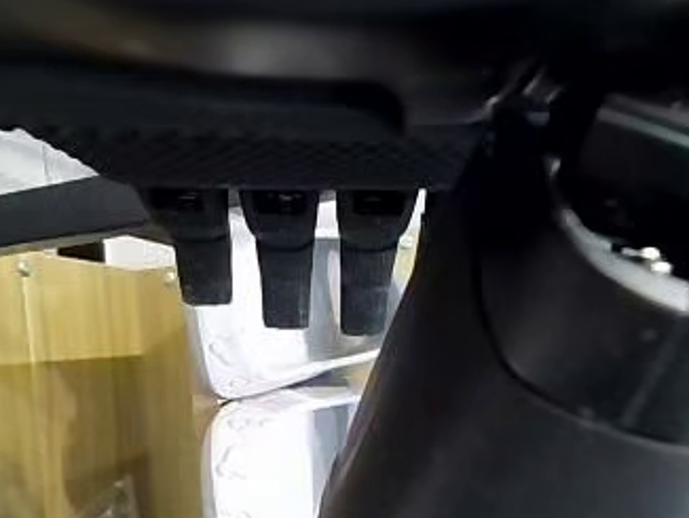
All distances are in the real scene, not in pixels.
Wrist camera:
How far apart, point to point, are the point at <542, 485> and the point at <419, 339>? Close to 0.019 metres.
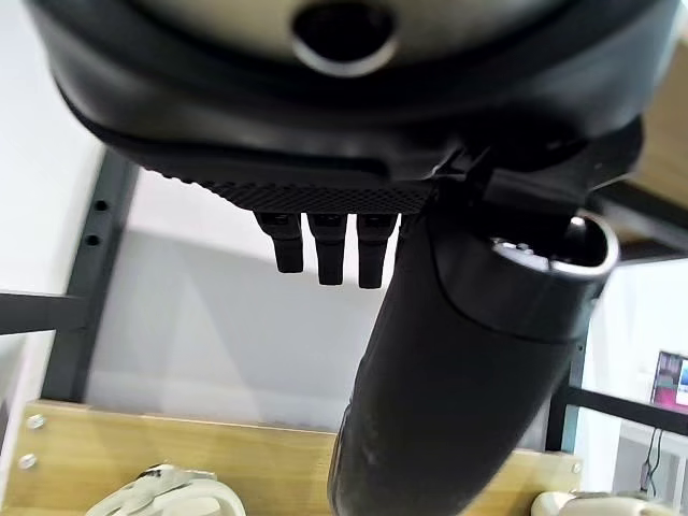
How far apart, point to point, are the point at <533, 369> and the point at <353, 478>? Close to 0.061 metres.
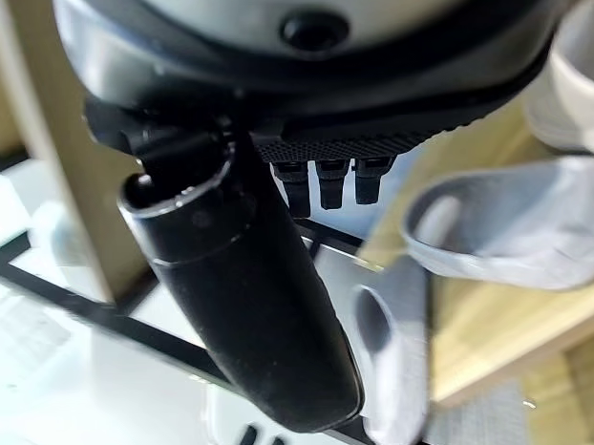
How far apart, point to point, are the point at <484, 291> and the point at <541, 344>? Close to 0.078 metres.
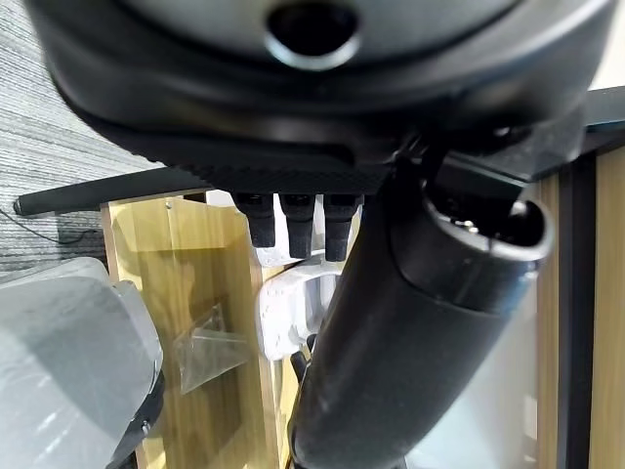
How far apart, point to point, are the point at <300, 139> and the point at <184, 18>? Close to 0.022 metres.
